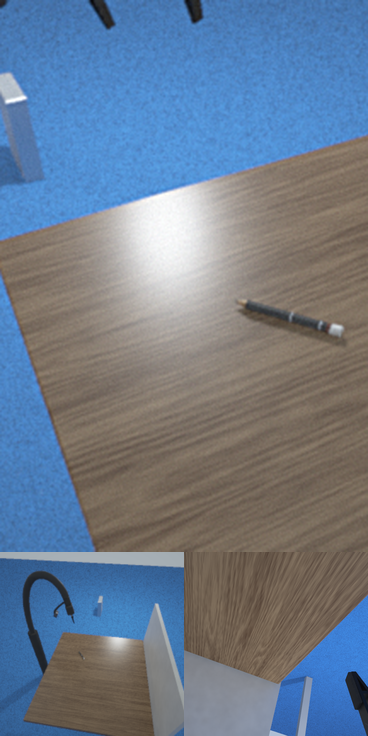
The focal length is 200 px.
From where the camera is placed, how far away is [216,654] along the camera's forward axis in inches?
26.28

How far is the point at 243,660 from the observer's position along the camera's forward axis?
65.5 centimetres

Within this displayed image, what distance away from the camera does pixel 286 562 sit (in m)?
0.335

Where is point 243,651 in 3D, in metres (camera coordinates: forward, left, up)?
(0.609, 0.101, -0.024)

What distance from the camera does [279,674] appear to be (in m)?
0.676

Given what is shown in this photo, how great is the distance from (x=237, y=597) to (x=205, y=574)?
78mm

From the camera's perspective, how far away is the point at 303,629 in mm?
462

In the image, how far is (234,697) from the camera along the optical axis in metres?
0.679

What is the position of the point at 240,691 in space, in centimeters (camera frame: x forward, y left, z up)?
(69.6, 12.6, -16.8)

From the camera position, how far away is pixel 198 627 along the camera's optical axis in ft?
1.822

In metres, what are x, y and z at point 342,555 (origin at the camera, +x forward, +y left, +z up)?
(0.304, -0.101, 0.136)

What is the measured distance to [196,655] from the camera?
71.0 centimetres

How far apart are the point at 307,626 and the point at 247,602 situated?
146mm

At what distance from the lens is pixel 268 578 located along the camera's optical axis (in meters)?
0.368
